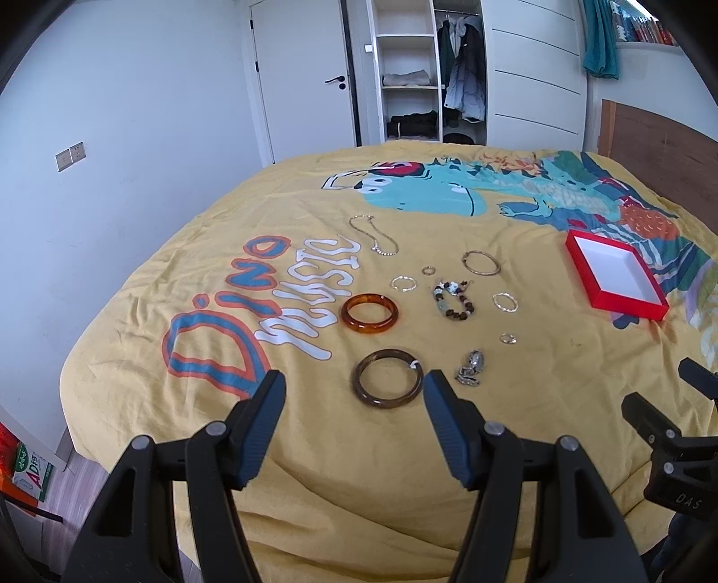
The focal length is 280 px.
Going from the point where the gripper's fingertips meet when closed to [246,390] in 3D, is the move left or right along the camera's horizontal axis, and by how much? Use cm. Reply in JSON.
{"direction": "left", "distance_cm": 12.3}

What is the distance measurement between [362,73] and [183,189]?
1497 millimetres

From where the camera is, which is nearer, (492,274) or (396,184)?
(492,274)

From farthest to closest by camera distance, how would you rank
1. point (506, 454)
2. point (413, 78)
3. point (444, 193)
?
point (413, 78), point (444, 193), point (506, 454)

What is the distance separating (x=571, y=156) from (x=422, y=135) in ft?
3.195

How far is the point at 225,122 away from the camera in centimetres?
162.5

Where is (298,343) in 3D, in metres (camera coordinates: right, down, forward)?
(-0.070, 0.050, 0.331)

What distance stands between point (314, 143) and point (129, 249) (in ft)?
5.326

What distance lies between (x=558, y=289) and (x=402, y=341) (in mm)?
292

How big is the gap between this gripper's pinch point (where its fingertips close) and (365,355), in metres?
0.190

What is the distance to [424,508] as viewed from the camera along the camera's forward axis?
0.186 metres

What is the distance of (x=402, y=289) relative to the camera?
408 millimetres

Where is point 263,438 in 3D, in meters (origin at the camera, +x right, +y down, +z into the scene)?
(-0.031, 0.047, 0.082)

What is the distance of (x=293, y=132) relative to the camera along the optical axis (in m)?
1.965

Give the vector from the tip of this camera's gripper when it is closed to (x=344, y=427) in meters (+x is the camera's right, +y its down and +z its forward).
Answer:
(-0.010, 0.088, 0.121)

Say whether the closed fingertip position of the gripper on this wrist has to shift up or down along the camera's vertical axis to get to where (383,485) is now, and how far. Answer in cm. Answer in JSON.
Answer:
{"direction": "down", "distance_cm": 12.9}

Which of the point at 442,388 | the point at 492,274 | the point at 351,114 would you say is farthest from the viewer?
the point at 351,114

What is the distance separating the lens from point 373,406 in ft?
0.876

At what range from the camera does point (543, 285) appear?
38.2cm

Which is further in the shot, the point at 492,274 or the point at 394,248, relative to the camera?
the point at 394,248

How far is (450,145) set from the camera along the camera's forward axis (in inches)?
43.55

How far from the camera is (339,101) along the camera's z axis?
165.5 cm

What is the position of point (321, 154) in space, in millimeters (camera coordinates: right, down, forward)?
(-166, -715, 1193)

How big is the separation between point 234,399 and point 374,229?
1.369 feet

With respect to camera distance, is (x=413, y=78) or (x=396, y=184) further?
(x=413, y=78)

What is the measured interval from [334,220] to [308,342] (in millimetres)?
346

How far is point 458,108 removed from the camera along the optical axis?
1276 millimetres
